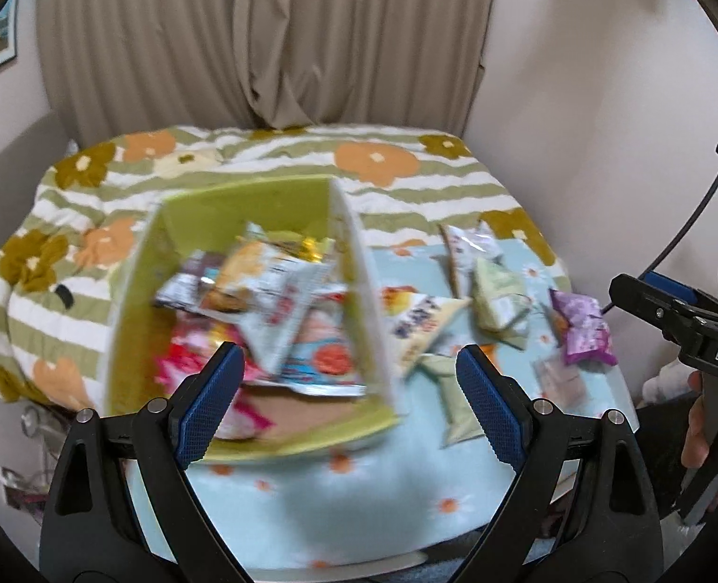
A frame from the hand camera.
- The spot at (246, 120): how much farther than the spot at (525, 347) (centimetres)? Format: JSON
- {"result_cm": 64.0}
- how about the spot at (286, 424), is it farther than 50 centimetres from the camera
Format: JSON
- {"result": false}
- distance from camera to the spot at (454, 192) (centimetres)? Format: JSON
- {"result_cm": 93.7}
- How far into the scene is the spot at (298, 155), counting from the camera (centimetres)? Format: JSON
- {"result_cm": 95.3}
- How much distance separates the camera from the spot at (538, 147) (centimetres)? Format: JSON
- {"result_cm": 90.5}
